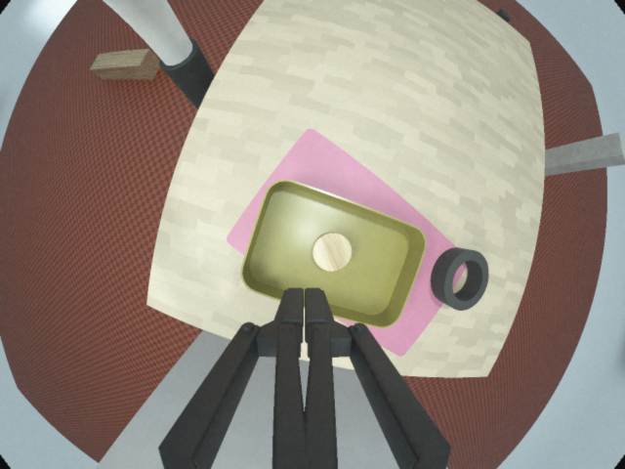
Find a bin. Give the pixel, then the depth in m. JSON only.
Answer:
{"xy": [351, 287], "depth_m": 0.388}

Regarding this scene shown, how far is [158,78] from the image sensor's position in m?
1.19

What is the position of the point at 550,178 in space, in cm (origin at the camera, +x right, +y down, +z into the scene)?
(234.2, -55.3, 145.0)

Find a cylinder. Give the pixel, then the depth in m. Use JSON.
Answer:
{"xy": [332, 251], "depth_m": 0.361}

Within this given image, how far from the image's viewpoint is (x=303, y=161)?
0.38 meters

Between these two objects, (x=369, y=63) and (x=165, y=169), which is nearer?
(x=369, y=63)

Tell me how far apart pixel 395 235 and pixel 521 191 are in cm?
38.1

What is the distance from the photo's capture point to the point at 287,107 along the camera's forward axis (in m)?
0.37

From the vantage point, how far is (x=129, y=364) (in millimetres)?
1280

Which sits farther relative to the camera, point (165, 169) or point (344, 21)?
point (165, 169)

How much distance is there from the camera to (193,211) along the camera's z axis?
0.37m

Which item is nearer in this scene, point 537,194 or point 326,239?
point 326,239

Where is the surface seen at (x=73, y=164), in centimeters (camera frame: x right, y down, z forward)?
(-193.2, -56.5, 116.3)

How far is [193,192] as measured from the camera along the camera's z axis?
36.5cm

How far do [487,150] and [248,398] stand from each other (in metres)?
0.90

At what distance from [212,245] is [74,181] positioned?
1948 mm

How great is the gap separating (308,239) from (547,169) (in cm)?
145.3

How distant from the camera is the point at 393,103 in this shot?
1.246 feet

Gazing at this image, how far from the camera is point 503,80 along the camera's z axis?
0.40 meters
